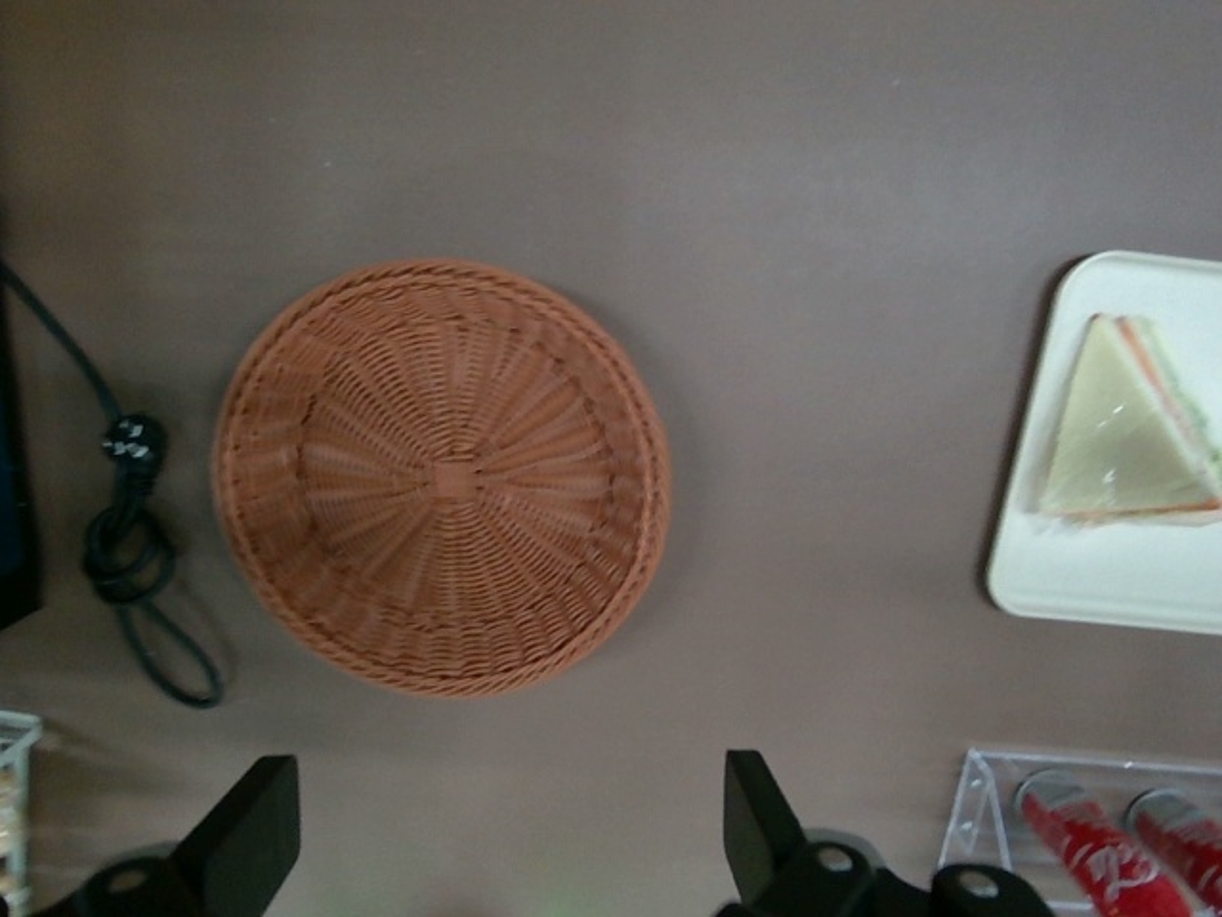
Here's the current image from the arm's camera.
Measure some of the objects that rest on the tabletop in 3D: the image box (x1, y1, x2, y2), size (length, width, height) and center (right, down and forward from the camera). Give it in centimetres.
- round wicker basket: [214, 260, 670, 695]; [28.5, 28.0, 5.4]; [-10.7, 1.6, 50.6] cm

